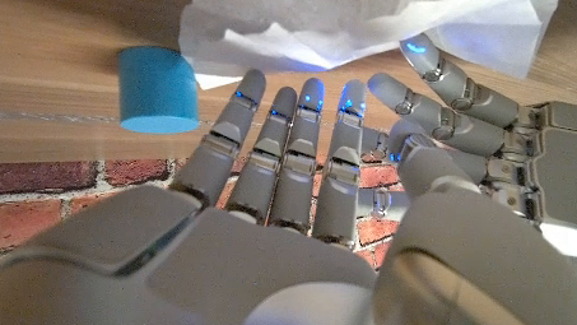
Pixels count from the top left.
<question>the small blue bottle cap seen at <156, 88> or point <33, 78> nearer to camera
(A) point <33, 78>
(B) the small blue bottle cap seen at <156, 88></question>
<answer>(B)</answer>
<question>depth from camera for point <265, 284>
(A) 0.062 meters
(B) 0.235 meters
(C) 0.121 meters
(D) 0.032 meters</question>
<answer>(A)</answer>
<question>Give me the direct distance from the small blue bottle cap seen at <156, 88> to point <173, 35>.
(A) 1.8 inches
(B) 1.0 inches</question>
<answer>(B)</answer>
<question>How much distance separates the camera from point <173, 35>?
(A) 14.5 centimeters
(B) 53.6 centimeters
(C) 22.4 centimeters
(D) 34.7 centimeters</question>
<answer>(A)</answer>
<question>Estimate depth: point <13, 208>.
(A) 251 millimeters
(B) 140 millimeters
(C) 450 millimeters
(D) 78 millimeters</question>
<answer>(C)</answer>
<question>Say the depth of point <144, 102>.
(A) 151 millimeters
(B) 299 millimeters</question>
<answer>(A)</answer>
